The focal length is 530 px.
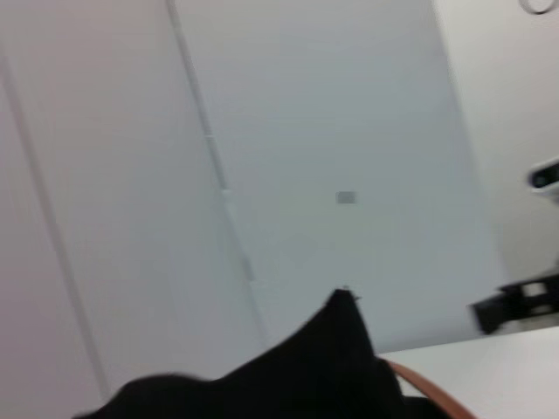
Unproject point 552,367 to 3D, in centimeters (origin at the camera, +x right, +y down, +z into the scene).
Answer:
(33.4, 18.8, 64.4)

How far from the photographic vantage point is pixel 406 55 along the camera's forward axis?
0.867 m

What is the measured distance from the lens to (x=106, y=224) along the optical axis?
64.0cm

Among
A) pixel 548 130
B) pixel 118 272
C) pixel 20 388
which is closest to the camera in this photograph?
pixel 20 388

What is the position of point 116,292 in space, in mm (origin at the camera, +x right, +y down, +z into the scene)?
(-183, 94, 622)

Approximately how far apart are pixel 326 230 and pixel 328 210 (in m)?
0.035

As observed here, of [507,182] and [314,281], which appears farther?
[507,182]

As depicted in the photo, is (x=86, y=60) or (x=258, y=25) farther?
(x=258, y=25)

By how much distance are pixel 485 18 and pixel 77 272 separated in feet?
4.798

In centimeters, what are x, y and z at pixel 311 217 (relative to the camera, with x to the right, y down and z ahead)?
(6.7, 1.0, 94.6)

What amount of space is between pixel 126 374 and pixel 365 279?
47.1 centimetres

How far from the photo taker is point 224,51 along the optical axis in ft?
3.106

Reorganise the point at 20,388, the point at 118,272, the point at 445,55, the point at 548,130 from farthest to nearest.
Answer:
the point at 548,130 > the point at 445,55 > the point at 118,272 > the point at 20,388

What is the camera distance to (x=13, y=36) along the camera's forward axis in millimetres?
576

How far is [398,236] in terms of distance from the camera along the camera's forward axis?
35.84 inches

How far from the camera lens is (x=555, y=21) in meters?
1.529

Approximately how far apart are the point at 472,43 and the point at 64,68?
4.334 ft

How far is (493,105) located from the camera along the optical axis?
1604 millimetres

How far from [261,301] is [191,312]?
0.791ft

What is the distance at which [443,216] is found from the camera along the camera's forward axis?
2.911ft

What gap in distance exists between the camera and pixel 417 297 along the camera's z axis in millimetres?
915

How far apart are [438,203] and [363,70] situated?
0.255m

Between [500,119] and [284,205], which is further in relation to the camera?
[500,119]
